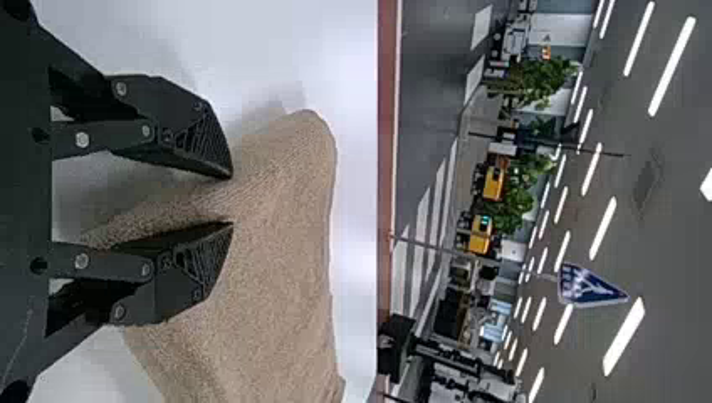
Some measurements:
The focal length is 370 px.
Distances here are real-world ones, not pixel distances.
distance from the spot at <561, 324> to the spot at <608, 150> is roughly 3.61 m
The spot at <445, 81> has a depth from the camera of 4.73 m.
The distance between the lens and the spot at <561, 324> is 7.29 m.
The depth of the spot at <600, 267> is 5.95 m.
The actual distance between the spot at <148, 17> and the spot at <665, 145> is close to 5.95 m.
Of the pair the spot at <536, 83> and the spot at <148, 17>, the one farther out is the spot at <536, 83>.
